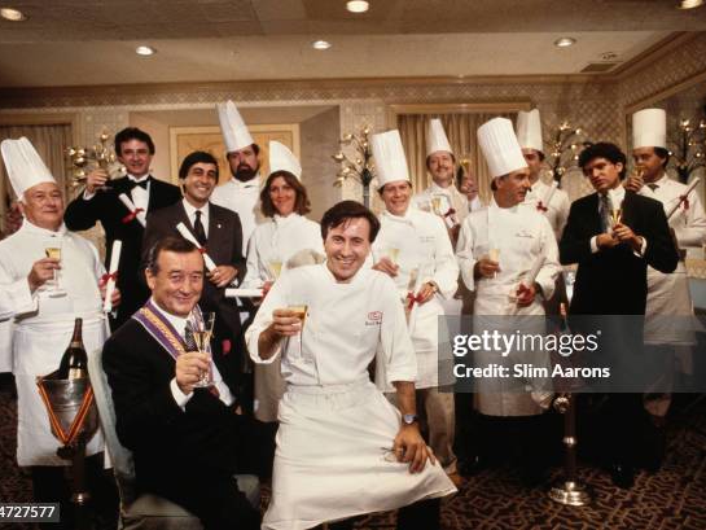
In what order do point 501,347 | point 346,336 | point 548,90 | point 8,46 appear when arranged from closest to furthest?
point 346,336
point 501,347
point 8,46
point 548,90

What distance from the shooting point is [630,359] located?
3.12 m

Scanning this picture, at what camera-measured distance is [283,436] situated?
6.28 ft

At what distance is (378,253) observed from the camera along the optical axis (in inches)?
123

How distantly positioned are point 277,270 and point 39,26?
2885 millimetres

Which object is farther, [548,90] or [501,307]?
[548,90]

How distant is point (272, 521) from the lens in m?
1.64

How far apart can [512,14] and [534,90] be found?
12.9ft

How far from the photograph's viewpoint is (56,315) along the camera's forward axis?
262cm

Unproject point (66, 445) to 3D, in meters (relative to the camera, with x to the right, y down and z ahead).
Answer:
(-1.01, 0.64, 1.88)

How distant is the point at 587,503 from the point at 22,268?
3.11m

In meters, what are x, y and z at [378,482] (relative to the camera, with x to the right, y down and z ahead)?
(0.09, 0.73, 1.76)

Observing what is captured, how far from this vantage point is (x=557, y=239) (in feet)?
14.1

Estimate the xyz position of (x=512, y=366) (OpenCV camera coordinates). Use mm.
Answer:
(980, 621, 3192)

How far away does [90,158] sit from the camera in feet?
24.3

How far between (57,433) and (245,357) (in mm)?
1695

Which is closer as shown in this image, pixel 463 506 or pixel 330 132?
pixel 463 506

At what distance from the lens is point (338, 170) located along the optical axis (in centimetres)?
810

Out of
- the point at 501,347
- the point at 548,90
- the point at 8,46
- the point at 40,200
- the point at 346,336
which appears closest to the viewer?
the point at 346,336

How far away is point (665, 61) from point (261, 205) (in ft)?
18.8

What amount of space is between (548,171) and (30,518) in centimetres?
720

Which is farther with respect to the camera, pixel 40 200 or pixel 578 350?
pixel 578 350

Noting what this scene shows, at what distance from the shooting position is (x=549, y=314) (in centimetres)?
377
